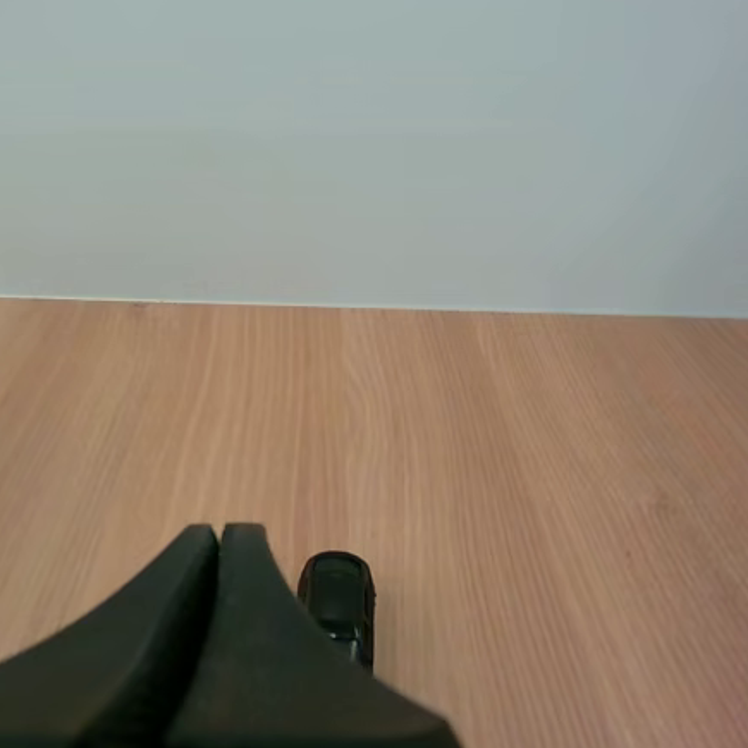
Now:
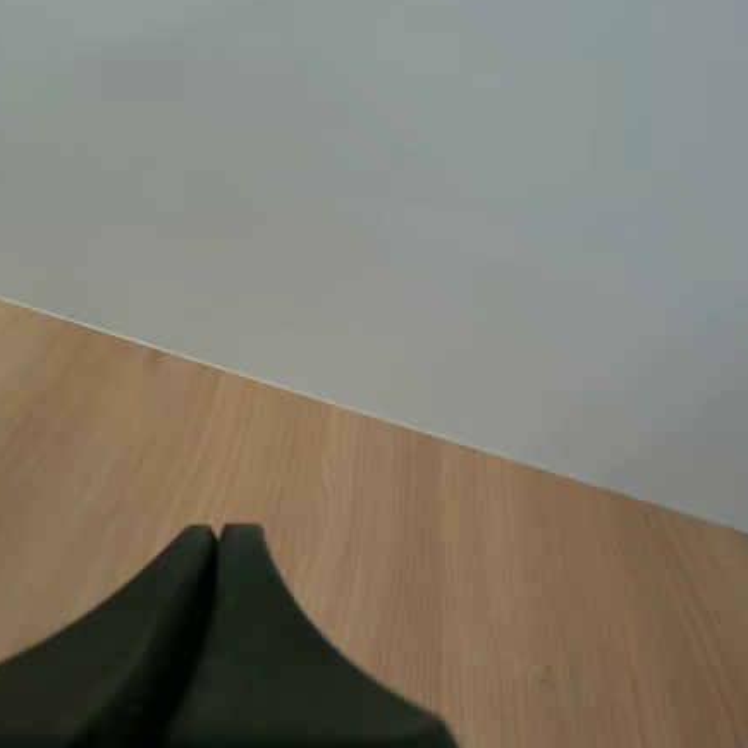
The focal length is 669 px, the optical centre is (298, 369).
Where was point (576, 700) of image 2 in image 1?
[707, 517]
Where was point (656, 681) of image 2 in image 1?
out of view
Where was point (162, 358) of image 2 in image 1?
[145, 308]
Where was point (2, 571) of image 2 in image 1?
[8, 538]
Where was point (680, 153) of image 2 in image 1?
out of view
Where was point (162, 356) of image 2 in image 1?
[145, 306]
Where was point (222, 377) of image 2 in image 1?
[214, 310]
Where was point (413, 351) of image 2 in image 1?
[408, 216]
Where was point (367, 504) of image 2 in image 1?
[404, 386]
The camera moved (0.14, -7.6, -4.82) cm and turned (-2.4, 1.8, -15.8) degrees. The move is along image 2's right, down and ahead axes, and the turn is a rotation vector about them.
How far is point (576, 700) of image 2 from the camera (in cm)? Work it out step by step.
Same point in image 1: (707, 517)
Lens distortion: small
Corrected for the turn = (707, 517) rotated by (2.4, -1.8, 15.8) degrees = (625, 585)
Disparity in y = 585 − 700 = -115 px
Pixels from centre = 585 − 369 = 216 px
Depth = (focal length × move down − pixels from centre × move ahead) ÷ disparity = (669 × (-7.6) − 216 × (-4.82)) ÷ (-115) = (-5084.4 − (-1041.12)) ÷ (-115) = -4043.28 ÷ (-115) = 35.2 cm
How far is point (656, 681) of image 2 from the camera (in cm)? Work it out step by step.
Same point in image 1: out of view, so can't triangulate
Depth by eye ≈ 36.9 cm
